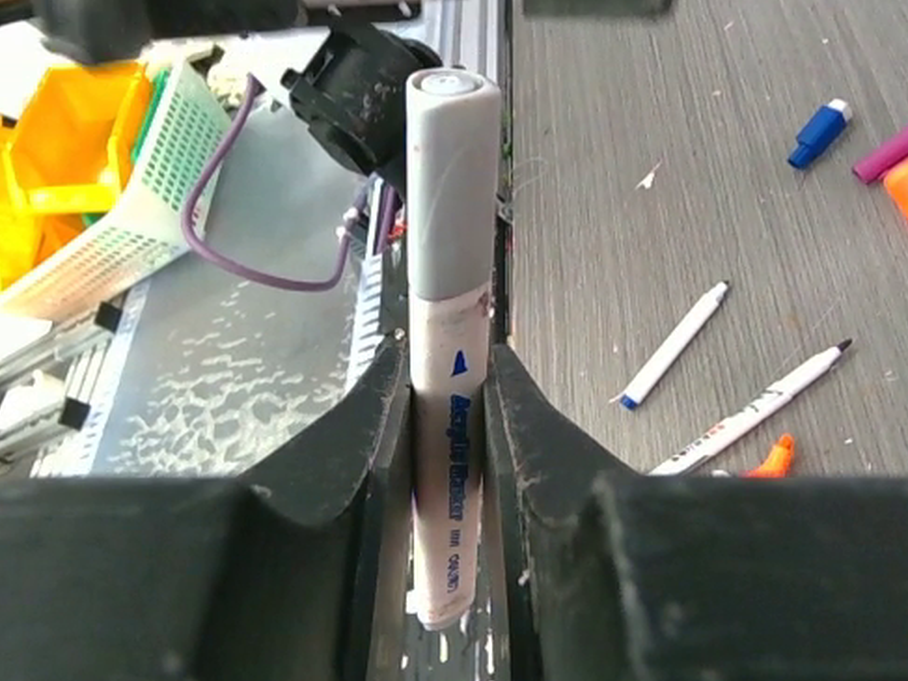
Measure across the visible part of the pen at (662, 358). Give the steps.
Physical size: about 8.3 cm
Opposite edges: (624, 406), (725, 282)
Size in the image = sqrt((725 - 624)^2 + (406 - 282)^2) = 160 px
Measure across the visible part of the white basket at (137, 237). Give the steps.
Physical size: about 31.5 cm
Opposite edges: (55, 320), (219, 107)
Size in the image = sqrt((219 - 55)^2 + (320 - 107)^2) = 269 px
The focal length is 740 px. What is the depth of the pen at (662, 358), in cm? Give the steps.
Depth = focal length * physical size / size in the image = 740 * 8.3 / 160 = 38.4 cm
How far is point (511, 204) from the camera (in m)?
0.525
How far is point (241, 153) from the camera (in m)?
0.838
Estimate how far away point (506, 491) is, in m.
0.077
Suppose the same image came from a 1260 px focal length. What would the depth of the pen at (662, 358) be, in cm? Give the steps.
Depth = focal length * physical size / size in the image = 1260 * 8.3 / 160 = 65.4 cm
